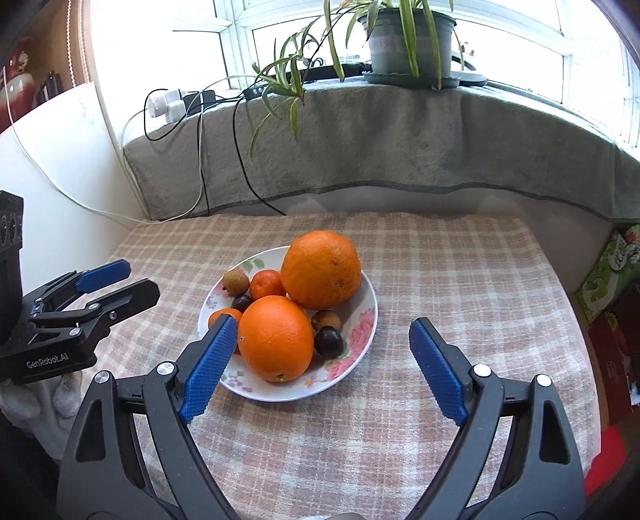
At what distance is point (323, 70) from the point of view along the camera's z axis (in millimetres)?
352

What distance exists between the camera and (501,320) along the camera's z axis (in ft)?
0.68

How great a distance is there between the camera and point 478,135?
27.0 centimetres

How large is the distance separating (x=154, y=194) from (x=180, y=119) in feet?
0.70

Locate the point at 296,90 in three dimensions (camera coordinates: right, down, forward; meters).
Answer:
(-0.025, -0.160, 0.205)

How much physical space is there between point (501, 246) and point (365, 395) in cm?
27.3

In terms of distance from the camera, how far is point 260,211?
0.43m

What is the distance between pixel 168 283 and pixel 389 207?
0.37 metres

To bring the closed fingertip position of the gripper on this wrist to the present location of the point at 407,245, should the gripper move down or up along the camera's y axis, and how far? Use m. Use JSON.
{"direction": "up", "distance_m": 0.047}

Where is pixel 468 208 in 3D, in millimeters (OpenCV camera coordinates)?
(246, -74, 356)

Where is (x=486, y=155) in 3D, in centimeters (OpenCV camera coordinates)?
(24.4, -14.5, 28.6)

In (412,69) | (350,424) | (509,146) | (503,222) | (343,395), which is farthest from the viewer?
(503,222)

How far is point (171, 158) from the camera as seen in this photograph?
388 millimetres

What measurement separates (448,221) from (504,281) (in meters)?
0.13

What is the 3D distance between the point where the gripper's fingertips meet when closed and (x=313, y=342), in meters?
0.07

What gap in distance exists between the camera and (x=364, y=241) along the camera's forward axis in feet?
1.09

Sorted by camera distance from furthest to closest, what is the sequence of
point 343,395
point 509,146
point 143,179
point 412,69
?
point 143,179 → point 509,146 → point 412,69 → point 343,395

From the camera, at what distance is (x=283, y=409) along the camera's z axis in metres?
0.18

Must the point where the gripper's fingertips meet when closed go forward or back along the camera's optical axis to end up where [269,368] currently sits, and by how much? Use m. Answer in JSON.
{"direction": "forward", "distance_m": 0.038}

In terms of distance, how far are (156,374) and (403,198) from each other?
0.38 metres

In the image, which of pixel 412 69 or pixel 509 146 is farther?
pixel 509 146

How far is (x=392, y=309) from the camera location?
0.25 metres

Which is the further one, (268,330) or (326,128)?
(326,128)

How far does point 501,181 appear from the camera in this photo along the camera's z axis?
1.000 ft

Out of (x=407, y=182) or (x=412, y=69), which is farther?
(x=407, y=182)

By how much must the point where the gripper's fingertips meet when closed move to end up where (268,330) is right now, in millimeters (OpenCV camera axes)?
(-40, 21, 44)

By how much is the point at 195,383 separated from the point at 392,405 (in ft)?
0.55
